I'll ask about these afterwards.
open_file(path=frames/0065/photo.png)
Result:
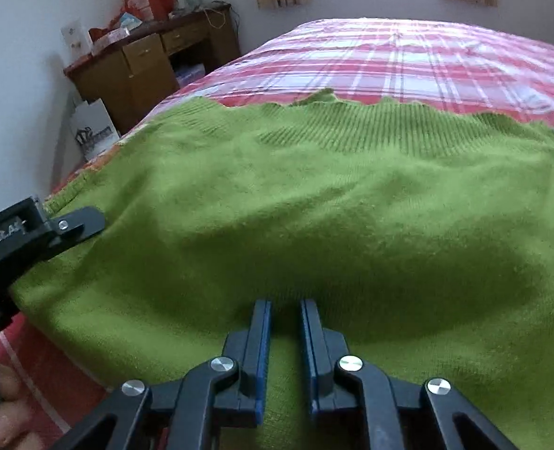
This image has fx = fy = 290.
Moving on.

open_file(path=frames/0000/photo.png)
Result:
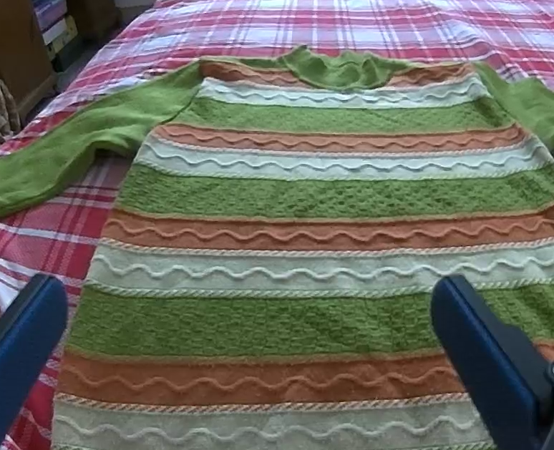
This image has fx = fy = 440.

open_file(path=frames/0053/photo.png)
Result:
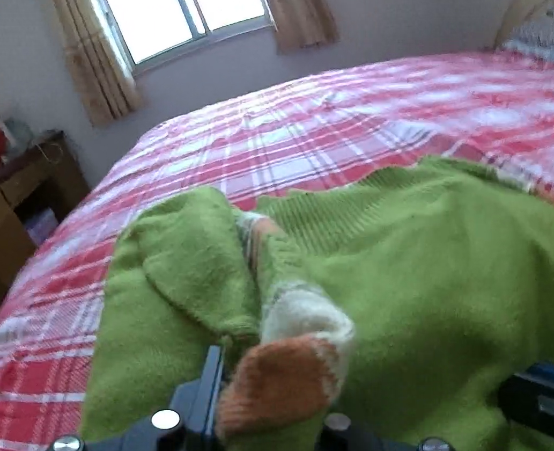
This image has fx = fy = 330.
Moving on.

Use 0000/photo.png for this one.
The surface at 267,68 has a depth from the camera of 50.8 centimetres.
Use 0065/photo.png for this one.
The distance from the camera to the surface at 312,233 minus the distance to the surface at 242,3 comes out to -155.3 centimetres.
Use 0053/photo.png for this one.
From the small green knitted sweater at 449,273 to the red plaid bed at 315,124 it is 41.6 centimetres.
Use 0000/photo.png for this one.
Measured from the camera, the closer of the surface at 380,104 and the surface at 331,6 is the surface at 380,104.
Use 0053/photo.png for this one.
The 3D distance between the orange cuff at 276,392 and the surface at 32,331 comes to 27.0 centimetres.
